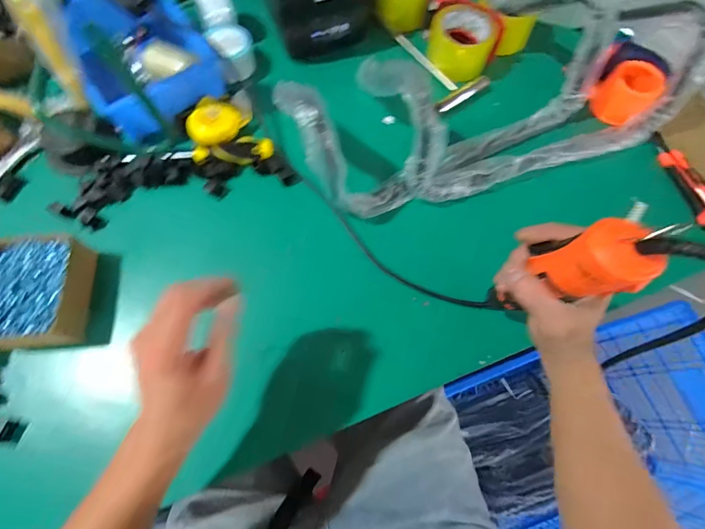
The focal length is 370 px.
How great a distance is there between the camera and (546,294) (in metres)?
0.301

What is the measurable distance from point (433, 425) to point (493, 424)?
51.1 centimetres

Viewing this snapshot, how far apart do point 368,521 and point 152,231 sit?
48.4 centimetres

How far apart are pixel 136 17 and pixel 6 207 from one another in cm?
34.6

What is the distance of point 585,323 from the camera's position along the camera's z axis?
32.3 centimetres

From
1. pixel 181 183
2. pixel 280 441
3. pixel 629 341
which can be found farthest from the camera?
pixel 629 341

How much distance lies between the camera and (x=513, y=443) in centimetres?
88.8

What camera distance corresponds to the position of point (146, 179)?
0.535 meters

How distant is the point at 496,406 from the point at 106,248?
0.962 m

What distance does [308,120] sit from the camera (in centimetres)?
41.7

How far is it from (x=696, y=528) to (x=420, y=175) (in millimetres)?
1016

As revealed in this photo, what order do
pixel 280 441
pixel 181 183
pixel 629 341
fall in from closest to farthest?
pixel 280 441
pixel 181 183
pixel 629 341

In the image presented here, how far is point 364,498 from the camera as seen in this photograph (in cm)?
47.8

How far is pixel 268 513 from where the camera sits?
48.5cm

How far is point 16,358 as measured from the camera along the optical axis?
457mm

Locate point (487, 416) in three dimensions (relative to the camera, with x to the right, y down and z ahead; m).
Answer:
(0.369, 0.415, 0.984)

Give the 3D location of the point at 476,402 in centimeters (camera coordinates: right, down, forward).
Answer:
(35.7, 39.5, 103.6)

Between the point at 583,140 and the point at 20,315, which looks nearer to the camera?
the point at 20,315

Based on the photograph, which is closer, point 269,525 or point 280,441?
point 280,441

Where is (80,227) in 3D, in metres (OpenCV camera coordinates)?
(-0.375, -0.050, 0.513)

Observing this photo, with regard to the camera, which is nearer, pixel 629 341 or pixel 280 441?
pixel 280 441

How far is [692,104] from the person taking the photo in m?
0.583

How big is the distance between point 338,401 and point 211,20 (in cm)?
62.7
